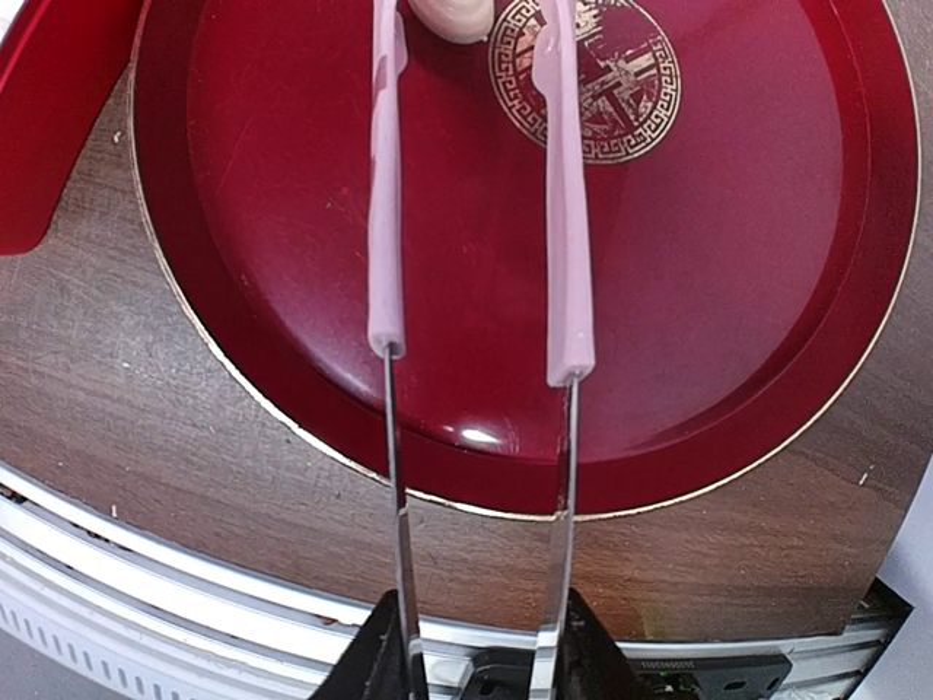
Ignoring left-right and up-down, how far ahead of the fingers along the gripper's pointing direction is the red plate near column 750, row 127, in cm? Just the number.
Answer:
11.5
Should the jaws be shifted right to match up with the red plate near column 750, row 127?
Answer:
yes
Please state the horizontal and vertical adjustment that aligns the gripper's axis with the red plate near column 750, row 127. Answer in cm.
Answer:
10.4 to the right and 10.1 up
